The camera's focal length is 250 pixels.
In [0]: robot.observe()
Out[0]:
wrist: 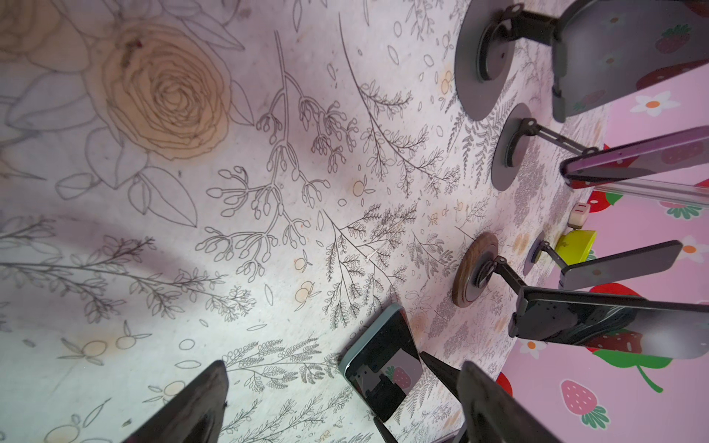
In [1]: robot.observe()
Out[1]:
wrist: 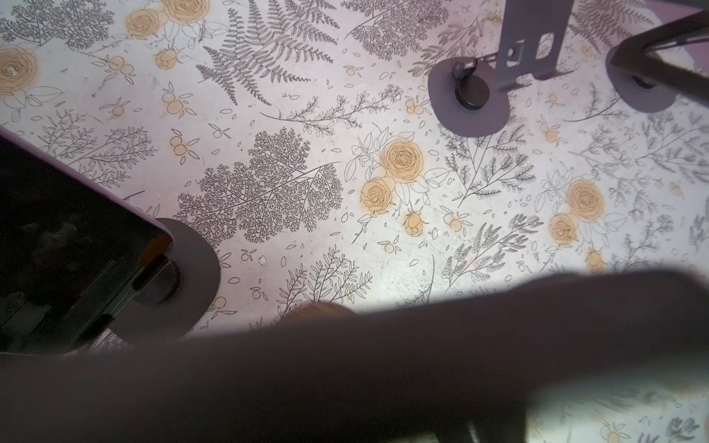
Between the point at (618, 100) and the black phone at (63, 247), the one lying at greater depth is the point at (618, 100).
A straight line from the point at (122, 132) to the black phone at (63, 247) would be 5.7 inches long.
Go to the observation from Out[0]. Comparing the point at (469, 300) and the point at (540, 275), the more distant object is the point at (540, 275).
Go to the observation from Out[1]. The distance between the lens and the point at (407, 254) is 8.2 inches.
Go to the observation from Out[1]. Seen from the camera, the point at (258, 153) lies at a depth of 8.3 inches.
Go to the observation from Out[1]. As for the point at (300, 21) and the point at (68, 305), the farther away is the point at (300, 21).
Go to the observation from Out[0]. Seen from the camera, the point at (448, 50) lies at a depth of 6.4 inches.
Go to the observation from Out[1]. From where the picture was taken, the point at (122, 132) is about 7.9 inches away.
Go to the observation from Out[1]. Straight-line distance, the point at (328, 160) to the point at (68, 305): 6.9 inches.
